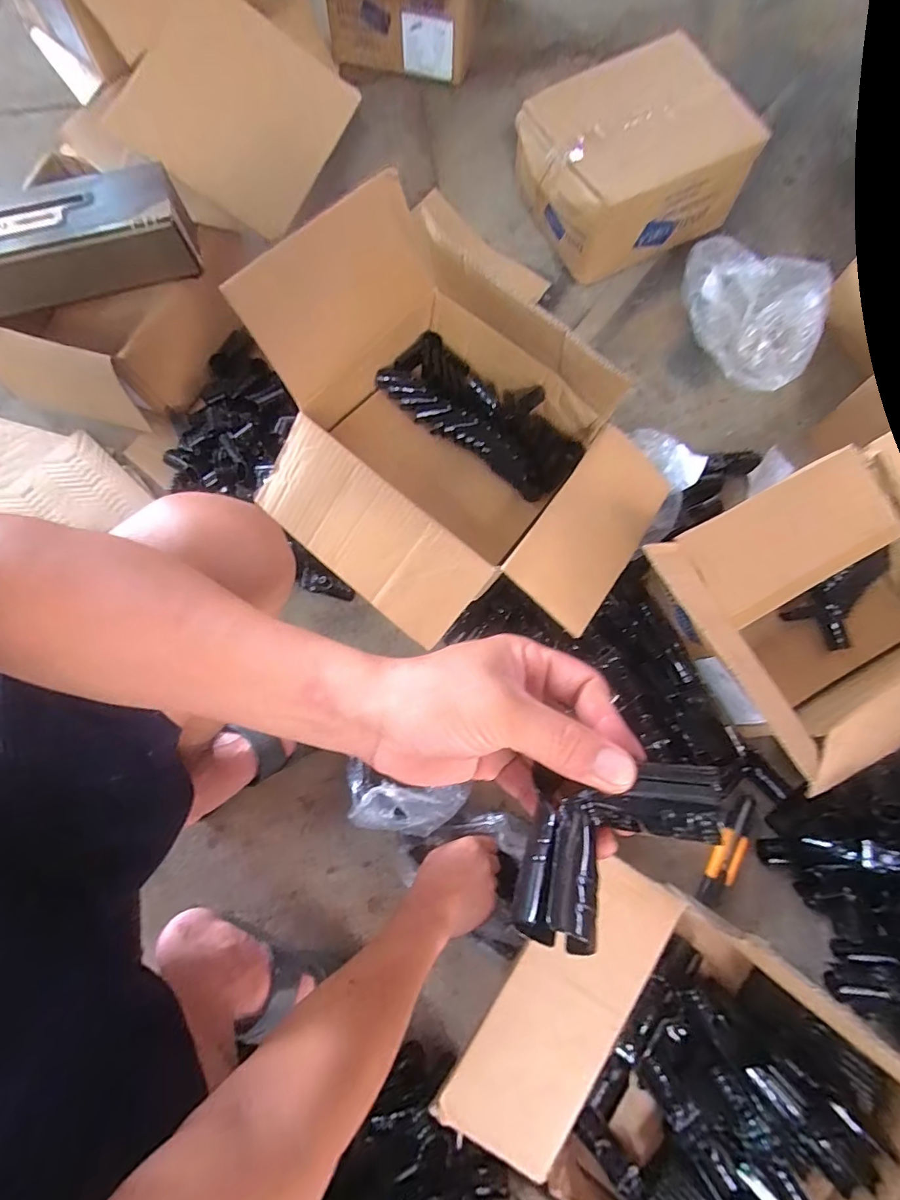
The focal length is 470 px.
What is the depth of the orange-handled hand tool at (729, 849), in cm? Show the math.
Edges: (752, 797), (706, 905)
Real size across the view ~ 16.0 cm
Size in pixels = sqrt((752 - 706)**2 + (905 - 797)**2) = 117 px
Distance = focal length * real size / size in pixels = 470 * 16.0 / 117 = 64.3 cm
